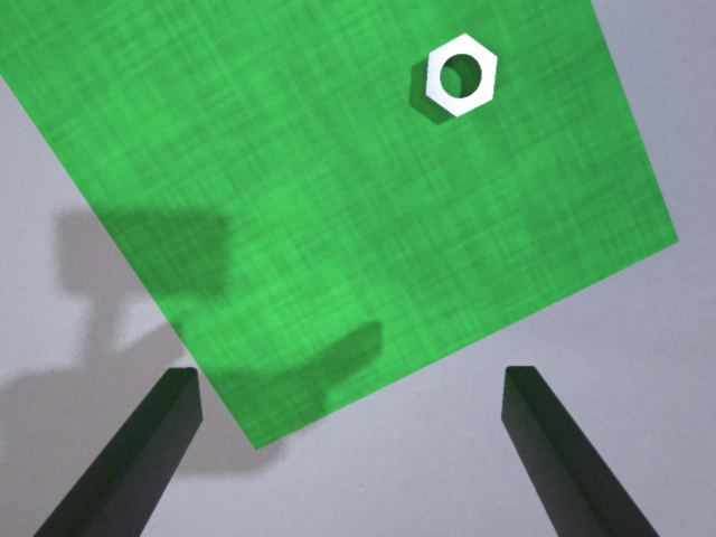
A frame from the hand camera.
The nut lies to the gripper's right.
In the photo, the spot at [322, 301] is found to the left of the gripper.
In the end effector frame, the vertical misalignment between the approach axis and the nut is 91 millimeters up.
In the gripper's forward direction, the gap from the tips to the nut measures 85 millimeters.
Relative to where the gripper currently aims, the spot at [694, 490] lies 176 millimeters right and 112 millimeters down.
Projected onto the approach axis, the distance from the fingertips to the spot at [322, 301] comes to 89 millimeters.
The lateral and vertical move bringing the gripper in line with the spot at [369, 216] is 6 millimeters right and 32 millimeters up.
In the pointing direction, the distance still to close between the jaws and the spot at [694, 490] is 91 millimeters.
